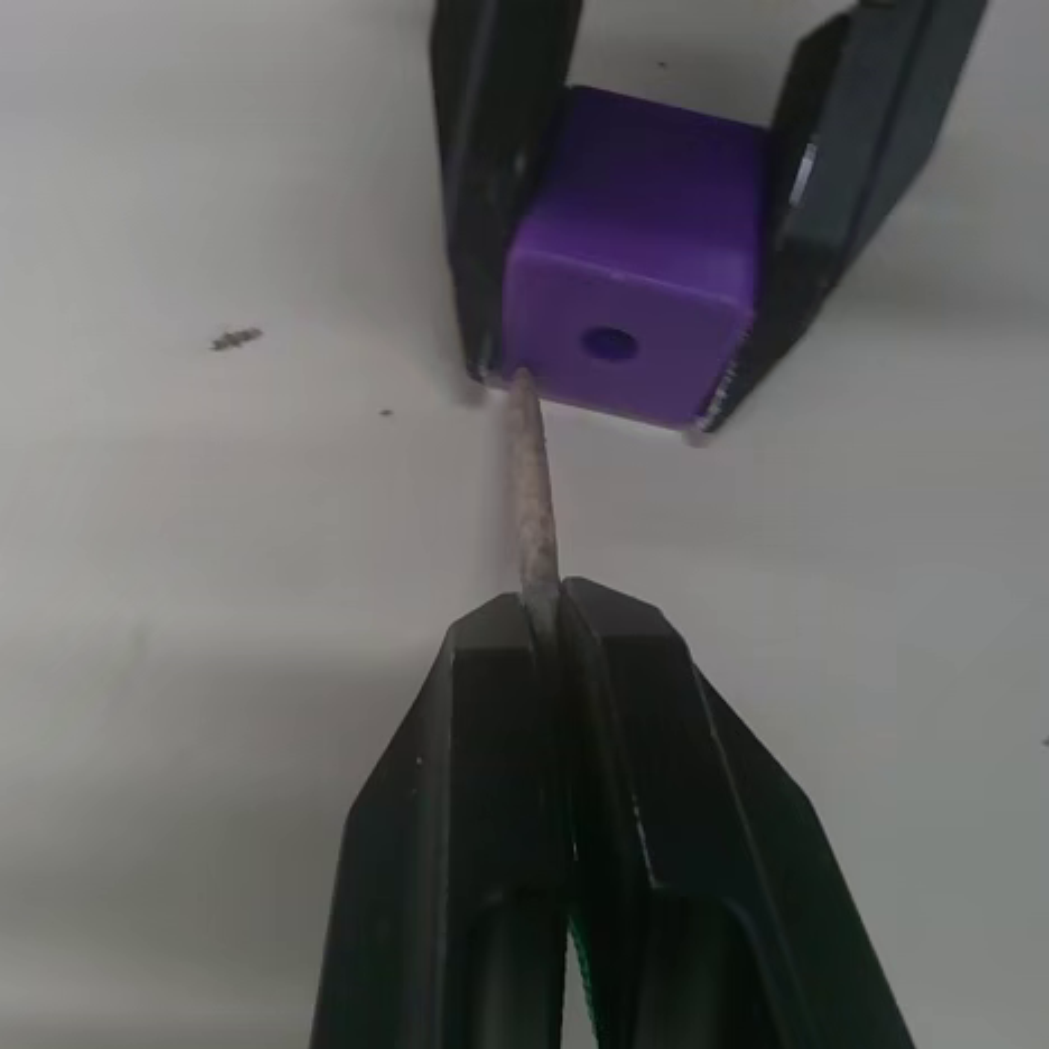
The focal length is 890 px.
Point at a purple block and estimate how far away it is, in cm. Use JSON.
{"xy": [633, 263], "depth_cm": 9.8}
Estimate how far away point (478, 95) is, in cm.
9.5
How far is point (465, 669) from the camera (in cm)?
7.3
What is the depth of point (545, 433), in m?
0.119
